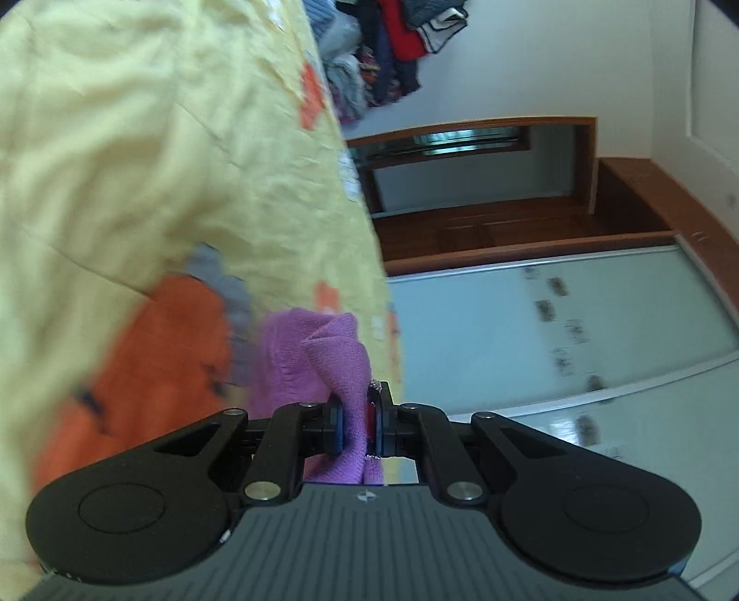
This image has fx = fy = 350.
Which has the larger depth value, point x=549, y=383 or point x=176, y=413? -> Point x=549, y=383
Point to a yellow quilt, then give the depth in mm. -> x=139, y=162, 144 millimeters
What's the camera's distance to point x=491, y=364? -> 1185 millimeters
